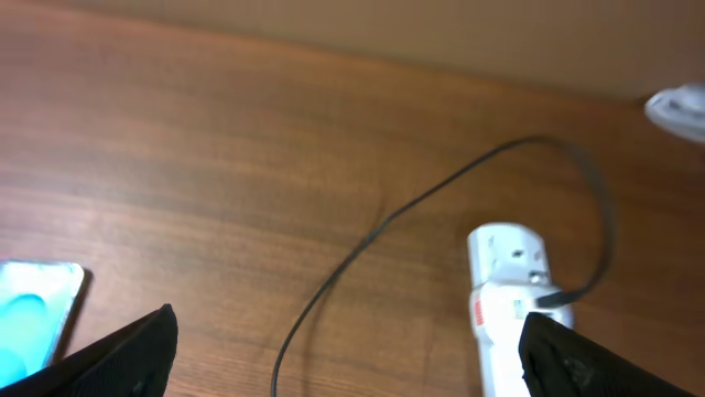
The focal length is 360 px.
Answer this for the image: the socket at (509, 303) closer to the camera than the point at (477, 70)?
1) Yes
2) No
1)
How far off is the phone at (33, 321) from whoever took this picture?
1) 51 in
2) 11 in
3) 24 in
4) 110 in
2)
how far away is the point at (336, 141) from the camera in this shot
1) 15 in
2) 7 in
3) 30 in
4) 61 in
1)
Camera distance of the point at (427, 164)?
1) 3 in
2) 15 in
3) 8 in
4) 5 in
2)
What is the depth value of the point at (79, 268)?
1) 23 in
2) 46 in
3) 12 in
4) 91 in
3)
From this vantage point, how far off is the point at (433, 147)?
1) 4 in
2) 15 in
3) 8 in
2)
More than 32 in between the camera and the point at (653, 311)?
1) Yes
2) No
2)
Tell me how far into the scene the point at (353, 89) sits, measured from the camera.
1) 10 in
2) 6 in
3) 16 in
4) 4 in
3)
